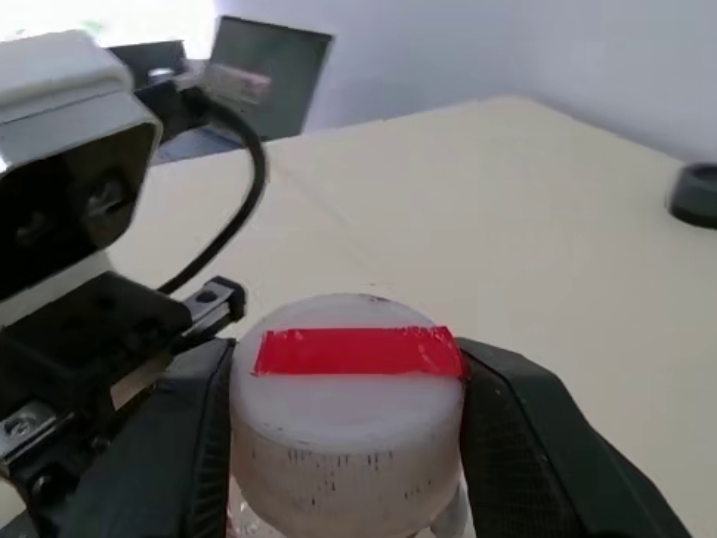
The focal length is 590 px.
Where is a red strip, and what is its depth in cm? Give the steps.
Location: (411, 349)
Edge pixels: (259, 351), (460, 351)
Span in pixels = 460 - 259 = 201 px
Physical span ≈ 3.1 cm
Depth = focal length × physical span / span in pixels = 590 × 3.1 / 201 = 9.1 cm
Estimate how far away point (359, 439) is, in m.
0.081
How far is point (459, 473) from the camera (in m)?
0.094
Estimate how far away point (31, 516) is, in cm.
13.5
